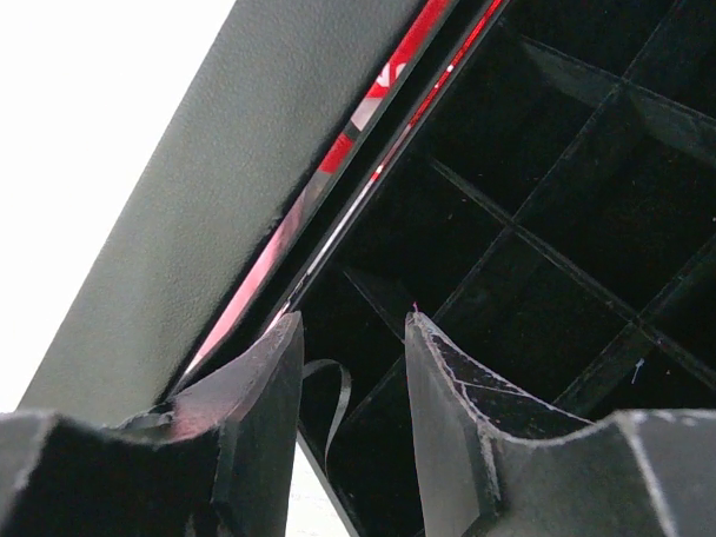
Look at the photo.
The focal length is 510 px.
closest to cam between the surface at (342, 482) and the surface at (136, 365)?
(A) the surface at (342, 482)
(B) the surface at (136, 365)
B
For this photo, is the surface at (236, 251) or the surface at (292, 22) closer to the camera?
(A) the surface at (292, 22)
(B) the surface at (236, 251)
A
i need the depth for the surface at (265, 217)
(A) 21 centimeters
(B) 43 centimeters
A
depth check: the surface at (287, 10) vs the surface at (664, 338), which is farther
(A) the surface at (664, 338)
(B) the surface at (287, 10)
A
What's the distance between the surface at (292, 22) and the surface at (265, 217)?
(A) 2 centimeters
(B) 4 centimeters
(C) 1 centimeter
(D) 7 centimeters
D
